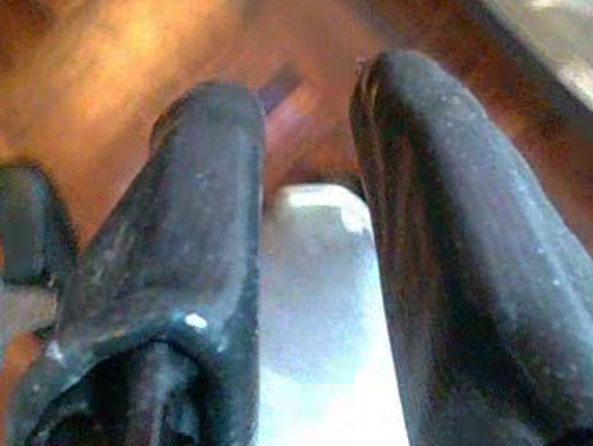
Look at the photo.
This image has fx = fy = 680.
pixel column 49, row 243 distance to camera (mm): 639
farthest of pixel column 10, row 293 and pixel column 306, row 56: pixel column 306, row 56
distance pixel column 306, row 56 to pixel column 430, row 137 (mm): 616
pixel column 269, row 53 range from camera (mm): 664
